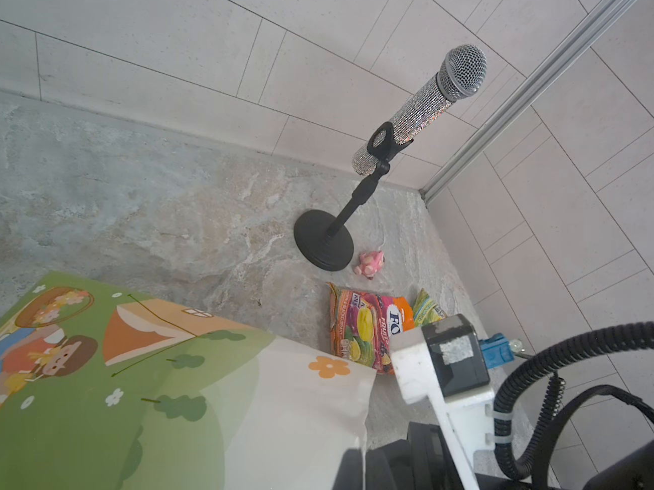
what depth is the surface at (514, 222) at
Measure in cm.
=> 74.4
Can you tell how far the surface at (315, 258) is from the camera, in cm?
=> 55.8
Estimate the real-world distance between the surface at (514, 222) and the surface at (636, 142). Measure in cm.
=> 24.9
